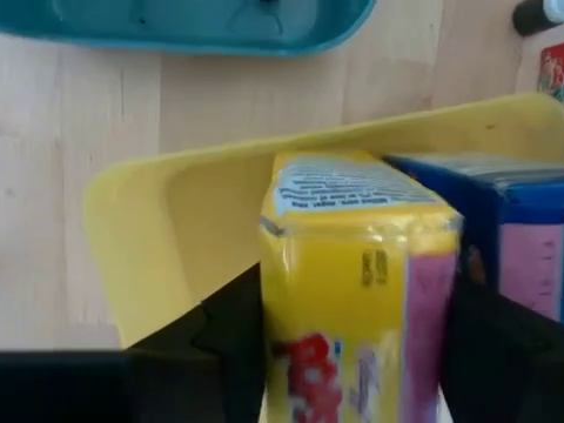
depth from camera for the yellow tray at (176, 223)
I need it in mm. It's about 209 mm away.
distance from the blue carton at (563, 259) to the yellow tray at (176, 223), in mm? Estimated: 175 mm.
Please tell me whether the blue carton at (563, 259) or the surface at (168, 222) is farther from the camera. Looks like the surface at (168, 222).
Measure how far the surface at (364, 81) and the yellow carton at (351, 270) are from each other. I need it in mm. 151 mm or so.
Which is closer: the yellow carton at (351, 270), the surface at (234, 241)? Going with the yellow carton at (351, 270).
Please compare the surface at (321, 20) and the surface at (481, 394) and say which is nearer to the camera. The surface at (481, 394), by the look of it.
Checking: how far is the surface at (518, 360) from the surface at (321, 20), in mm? Around 172 mm.
